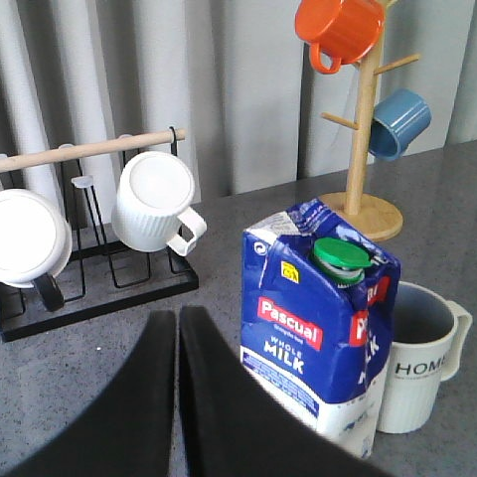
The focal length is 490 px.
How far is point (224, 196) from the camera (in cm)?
83.1
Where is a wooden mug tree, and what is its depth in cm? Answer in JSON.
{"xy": [374, 216], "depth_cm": 68.0}
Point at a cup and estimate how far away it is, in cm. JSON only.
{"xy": [431, 325], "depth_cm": 38.5}
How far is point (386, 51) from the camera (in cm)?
82.0
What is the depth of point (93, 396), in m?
0.444
